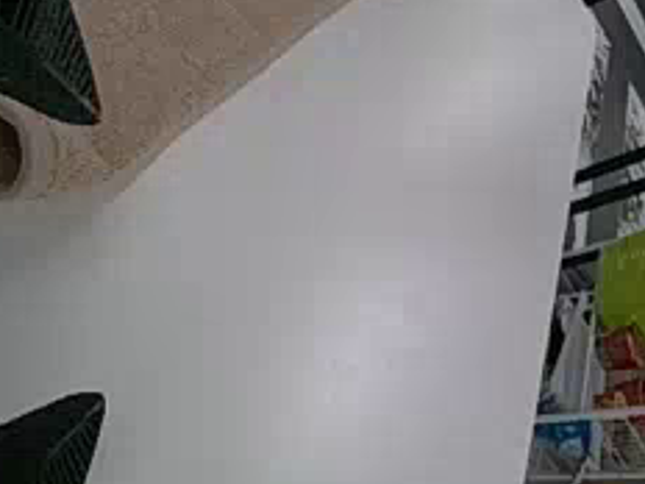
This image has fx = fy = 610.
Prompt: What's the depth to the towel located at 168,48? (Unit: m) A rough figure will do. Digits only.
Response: 0.31

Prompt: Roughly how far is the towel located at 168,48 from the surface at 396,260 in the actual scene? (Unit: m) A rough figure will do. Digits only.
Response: 0.20

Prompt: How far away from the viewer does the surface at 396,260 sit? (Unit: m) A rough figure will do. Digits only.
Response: 0.42

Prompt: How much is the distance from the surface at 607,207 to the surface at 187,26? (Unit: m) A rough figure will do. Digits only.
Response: 3.34

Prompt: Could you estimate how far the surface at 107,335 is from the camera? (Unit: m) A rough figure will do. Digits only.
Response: 0.26

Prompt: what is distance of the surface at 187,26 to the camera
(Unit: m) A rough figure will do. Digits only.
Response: 0.32

